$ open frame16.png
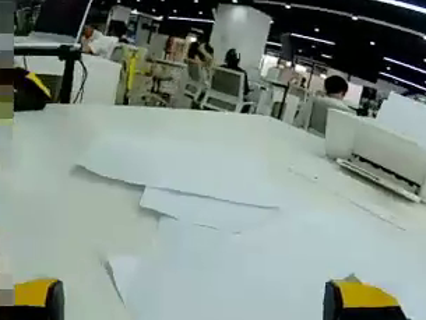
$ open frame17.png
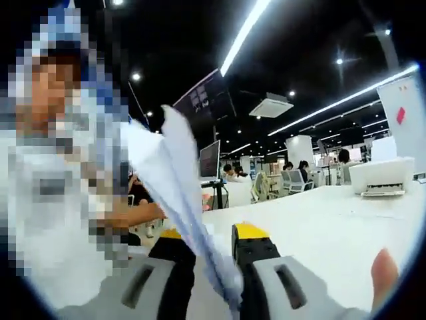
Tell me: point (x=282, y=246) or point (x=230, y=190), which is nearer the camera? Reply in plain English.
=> Depth-wise, of point (x=282, y=246) and point (x=230, y=190), the nearer is point (x=282, y=246).
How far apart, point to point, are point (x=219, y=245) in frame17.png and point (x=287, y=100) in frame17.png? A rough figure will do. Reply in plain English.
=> Going straight from point (x=219, y=245) in frame17.png to point (x=287, y=100) in frame17.png covers 3622 mm.
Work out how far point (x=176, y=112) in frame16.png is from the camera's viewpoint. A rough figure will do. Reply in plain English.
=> The depth of point (x=176, y=112) in frame16.png is 875 mm.
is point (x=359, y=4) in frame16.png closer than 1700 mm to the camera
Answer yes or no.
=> No.
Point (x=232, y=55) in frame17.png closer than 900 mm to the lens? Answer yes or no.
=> No.
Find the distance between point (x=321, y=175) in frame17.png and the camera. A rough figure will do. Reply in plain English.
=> Point (x=321, y=175) in frame17.png sits 2723 mm from the camera.
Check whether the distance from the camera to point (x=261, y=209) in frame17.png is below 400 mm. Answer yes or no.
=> No.
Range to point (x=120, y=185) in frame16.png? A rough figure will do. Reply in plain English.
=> The camera depth at point (x=120, y=185) in frame16.png is 361 mm.
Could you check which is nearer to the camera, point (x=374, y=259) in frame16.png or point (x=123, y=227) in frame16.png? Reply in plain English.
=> Looking at point (x=374, y=259) in frame16.png and point (x=123, y=227) in frame16.png, the camera sits closer to point (x=123, y=227) in frame16.png.
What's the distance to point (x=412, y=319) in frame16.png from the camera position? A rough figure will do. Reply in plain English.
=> From where the picture was taken, point (x=412, y=319) in frame16.png is about 228 mm away.
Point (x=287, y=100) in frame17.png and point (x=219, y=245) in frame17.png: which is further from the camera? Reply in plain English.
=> Ranking point (x=287, y=100) in frame17.png and point (x=219, y=245) in frame17.png by depth, the farther comes out as point (x=287, y=100) in frame17.png.
